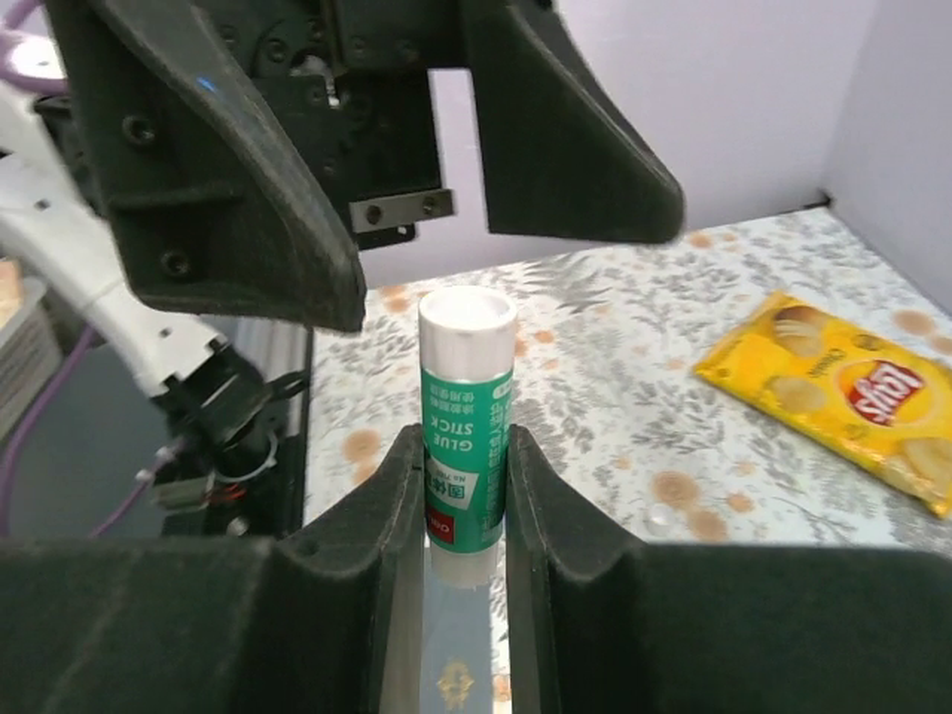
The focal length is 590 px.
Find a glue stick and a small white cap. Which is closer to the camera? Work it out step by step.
Glue stick: at (467, 323), depth ≈ 10.9 cm
Small white cap: at (464, 571), depth ≈ 13.4 cm
Comparison: 10.9 < 13.4
Closer: glue stick
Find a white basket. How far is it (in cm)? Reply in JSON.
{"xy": [31, 357], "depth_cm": 68.4}
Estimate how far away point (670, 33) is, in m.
0.66
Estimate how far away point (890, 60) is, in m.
0.66
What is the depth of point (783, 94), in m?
0.74
